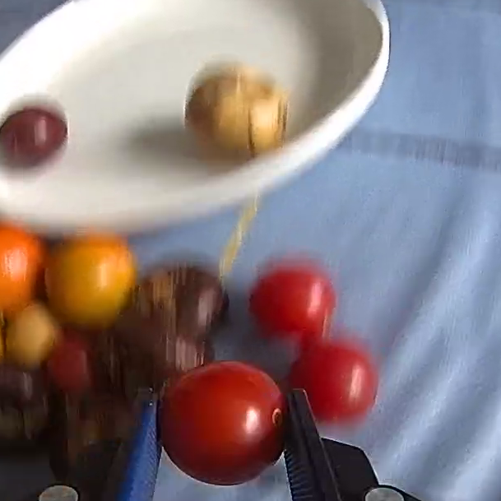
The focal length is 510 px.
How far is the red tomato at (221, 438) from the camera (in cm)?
11.7
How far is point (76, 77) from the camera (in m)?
0.322
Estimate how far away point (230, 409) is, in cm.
10.7
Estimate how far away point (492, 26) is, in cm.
26.7
